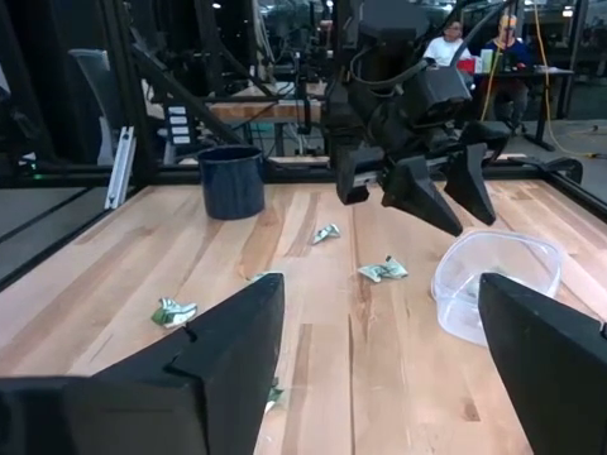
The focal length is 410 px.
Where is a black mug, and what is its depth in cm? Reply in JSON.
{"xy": [232, 180], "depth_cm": 58.1}
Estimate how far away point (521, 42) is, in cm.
344.0
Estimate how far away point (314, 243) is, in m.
0.529
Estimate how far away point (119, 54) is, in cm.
65.2
